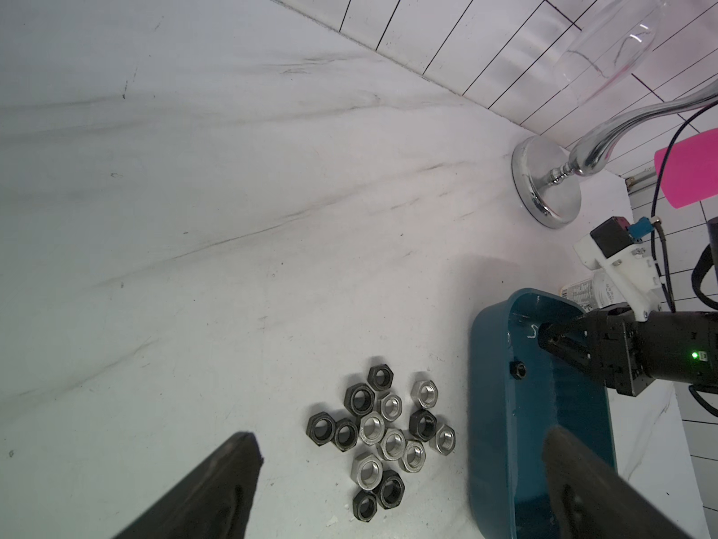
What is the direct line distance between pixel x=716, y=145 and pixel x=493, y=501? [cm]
46.0 centimetres
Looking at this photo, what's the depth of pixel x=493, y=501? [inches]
10.3 inches
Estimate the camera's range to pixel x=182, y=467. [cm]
21.6 centimetres
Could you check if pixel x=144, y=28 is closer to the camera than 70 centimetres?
Yes
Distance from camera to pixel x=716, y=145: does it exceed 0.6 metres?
No
